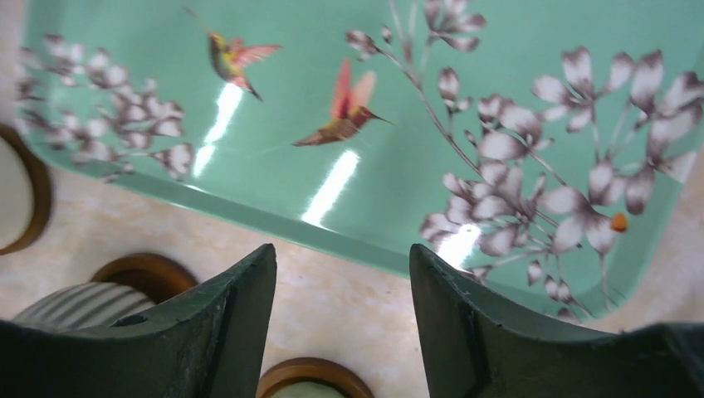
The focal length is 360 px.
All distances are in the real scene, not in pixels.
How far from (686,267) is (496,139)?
0.151 metres

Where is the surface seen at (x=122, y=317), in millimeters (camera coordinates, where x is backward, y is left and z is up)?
(-234, 151, -76)

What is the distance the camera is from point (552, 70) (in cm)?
22.5

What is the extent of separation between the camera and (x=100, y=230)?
0.288 meters

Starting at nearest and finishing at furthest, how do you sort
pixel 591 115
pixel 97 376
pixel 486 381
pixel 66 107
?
pixel 97 376 → pixel 486 381 → pixel 591 115 → pixel 66 107

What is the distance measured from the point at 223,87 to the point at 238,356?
0.690 feet

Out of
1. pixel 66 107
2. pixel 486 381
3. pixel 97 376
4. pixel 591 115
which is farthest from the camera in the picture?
pixel 66 107

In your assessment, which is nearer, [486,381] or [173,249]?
[486,381]

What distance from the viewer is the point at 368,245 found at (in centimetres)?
25.6

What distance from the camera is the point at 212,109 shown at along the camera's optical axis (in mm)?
258

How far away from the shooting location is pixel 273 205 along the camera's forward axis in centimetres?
26.2

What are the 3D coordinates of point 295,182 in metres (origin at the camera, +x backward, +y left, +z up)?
(-0.257, 0.041, 0.013)

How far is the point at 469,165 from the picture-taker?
0.240 metres

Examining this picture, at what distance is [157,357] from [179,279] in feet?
0.808

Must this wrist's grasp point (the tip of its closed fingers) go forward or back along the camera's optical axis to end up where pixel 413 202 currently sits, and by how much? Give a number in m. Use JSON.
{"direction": "forward", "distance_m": 0.099}

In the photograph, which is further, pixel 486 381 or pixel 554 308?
pixel 554 308

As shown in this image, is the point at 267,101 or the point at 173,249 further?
the point at 173,249

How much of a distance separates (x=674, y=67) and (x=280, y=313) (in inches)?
12.18

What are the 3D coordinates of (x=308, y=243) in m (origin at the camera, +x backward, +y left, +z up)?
(-0.254, 0.031, -0.030)

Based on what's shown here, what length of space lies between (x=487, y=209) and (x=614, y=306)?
9.9 centimetres

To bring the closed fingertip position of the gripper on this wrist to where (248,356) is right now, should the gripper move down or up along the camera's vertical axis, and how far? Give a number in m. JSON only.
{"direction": "down", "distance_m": 0.025}

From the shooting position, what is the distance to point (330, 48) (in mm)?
241

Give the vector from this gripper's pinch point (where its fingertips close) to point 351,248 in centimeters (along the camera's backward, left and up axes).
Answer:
(-10.5, -0.3, -1.3)

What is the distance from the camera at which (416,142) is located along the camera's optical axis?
24.2 centimetres

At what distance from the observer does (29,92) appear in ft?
0.866

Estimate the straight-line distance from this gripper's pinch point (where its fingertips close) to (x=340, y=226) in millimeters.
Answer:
109

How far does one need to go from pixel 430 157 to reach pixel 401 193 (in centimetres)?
3.1
